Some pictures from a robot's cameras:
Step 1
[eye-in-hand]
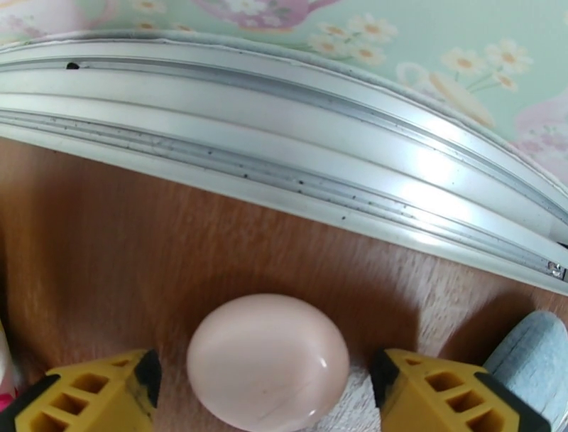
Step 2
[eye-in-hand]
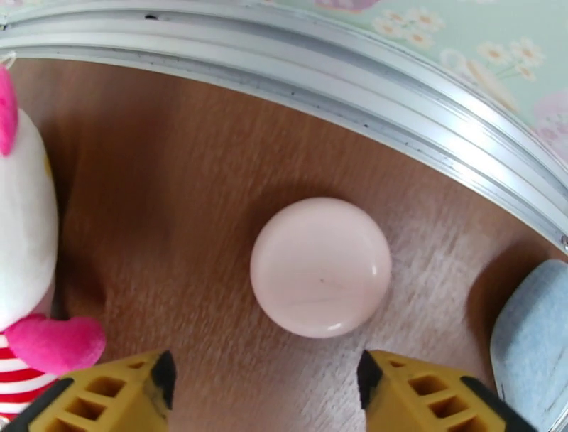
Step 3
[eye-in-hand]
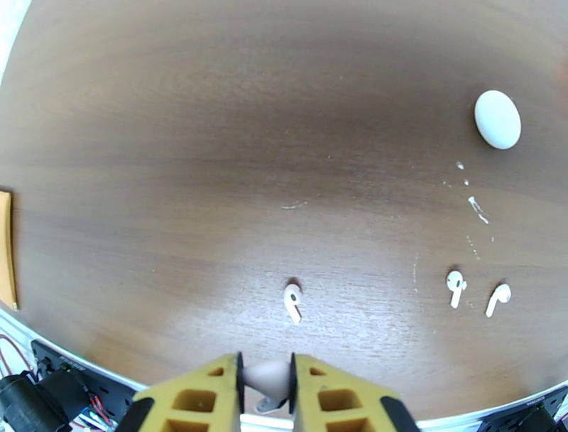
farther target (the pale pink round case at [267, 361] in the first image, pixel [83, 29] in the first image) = Pixel [83, 29] in the first image.
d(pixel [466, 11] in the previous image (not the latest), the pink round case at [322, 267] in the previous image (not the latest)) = 4.8 inches.
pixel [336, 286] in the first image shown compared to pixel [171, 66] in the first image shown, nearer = Pixel [336, 286] in the first image shown.
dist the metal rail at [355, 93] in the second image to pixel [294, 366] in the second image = 4.9 inches.
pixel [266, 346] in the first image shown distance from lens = 2.8 inches.
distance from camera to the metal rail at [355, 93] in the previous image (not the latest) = 4.6 inches.
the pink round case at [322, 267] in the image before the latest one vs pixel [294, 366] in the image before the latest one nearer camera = The pink round case at [322, 267] in the image before the latest one.
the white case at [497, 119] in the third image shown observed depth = 6.8 inches.
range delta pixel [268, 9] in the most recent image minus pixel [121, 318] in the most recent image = -1.7 inches.
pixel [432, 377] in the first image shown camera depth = 2.7 inches.
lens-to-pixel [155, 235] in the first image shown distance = 3.6 inches.
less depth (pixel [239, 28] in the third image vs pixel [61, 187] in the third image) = Pixel [239, 28] in the third image.
